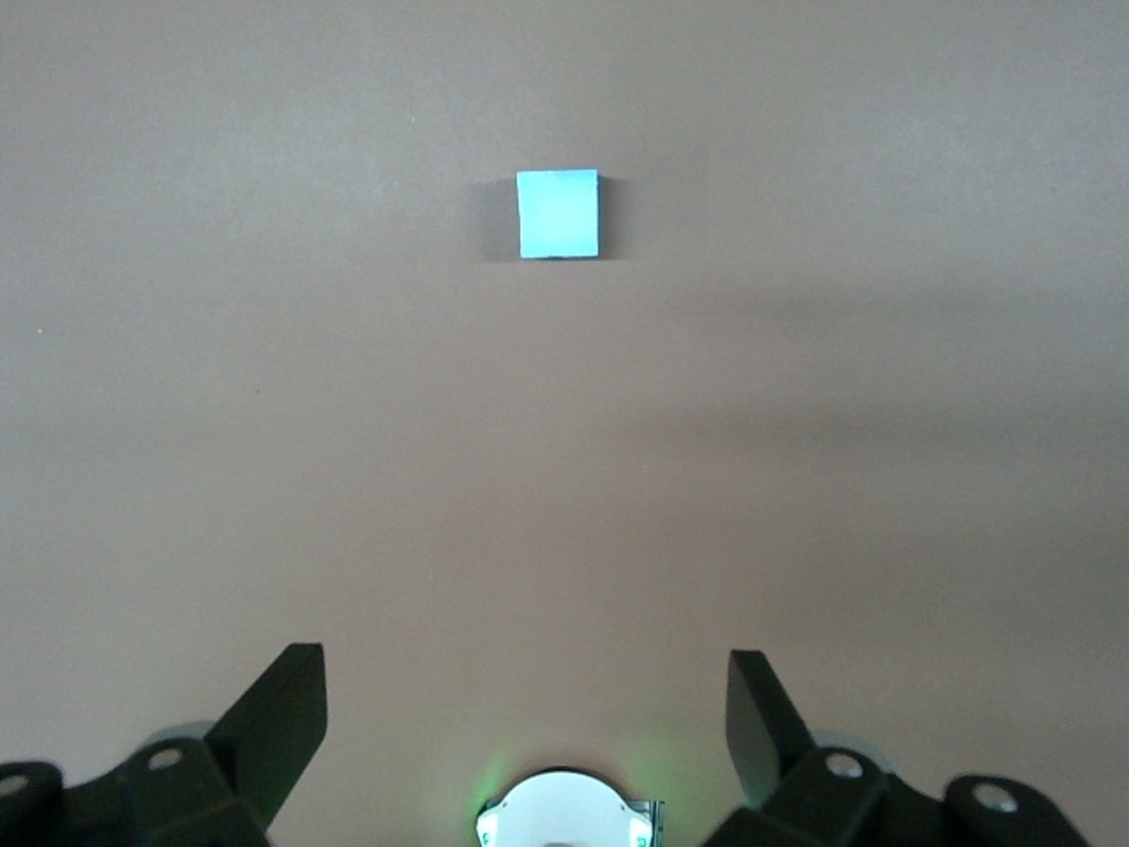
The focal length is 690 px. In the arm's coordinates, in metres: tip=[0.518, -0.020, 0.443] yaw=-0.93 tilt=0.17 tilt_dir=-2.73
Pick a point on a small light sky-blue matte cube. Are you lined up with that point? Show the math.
Small light sky-blue matte cube: pixel (558, 202)
Where the gripper would land: (578, 373)
Error right in the picture ≈ -0.011 m
Error up in the picture ≈ 0.138 m
Picture right, in the arm's axes = (cos(yaw), sin(yaw)) = (cos(-0.93), sin(-0.93)) = (0.598, -0.802)
Picture up, in the arm's axes = (-sin(yaw), cos(yaw)) = (0.802, 0.598)
Move = error right * picture right + error up * picture up = -0.011 * (0.598, -0.802) + 0.138 * (0.802, 0.598) = (0.104, 0.091) m
New position = tip + move = (0.518, -0.020) + (0.104, 0.091) = (0.622, 0.071) m
Distance to move = sqrt(0.104^2 + 0.091^2) = 0.138 m
Lined up (within 0.02 m)? 0.138 >= 0.02, so no
